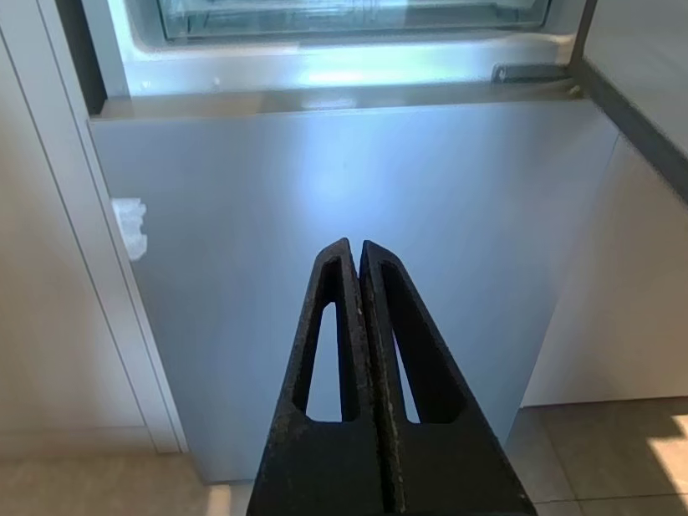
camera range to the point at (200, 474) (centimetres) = 104
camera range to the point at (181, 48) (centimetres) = 64
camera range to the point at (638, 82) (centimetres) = 53
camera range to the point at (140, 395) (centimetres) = 100
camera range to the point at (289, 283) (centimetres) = 76
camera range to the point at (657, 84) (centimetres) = 50
